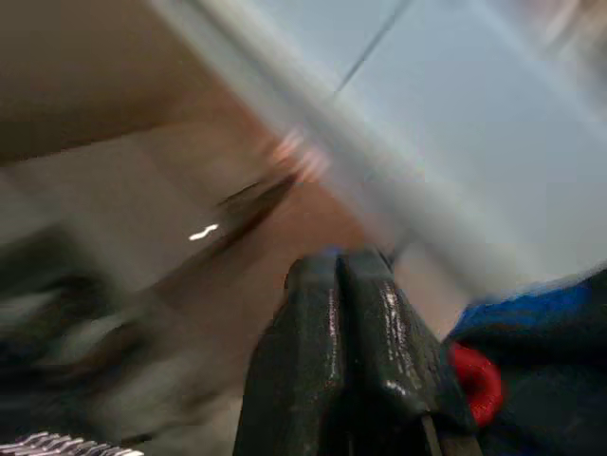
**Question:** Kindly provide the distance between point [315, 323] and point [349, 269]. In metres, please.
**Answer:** Straight line: 0.018 metres.

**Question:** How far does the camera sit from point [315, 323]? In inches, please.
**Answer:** About 2.5 inches from the camera.

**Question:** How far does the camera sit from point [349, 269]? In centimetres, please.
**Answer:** Around 7.8 centimetres.

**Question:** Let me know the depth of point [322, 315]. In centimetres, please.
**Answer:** 6.5 centimetres.

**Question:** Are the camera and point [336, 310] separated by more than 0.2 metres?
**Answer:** no

